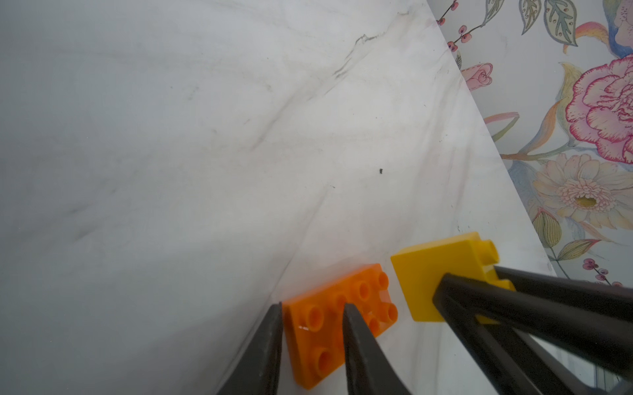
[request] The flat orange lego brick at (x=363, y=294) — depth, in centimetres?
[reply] around 11.0 cm
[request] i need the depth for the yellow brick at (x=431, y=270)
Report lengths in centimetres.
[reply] around 10.0 cm
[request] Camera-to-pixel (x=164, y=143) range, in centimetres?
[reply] around 9.5 cm
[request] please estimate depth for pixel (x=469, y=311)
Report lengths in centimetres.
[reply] around 8.9 cm
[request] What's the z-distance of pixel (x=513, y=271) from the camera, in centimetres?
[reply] around 9.5 cm
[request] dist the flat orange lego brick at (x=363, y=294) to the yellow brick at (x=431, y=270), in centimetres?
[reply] around 3.3 cm
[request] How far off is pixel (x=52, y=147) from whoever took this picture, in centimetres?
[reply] around 7.5 cm
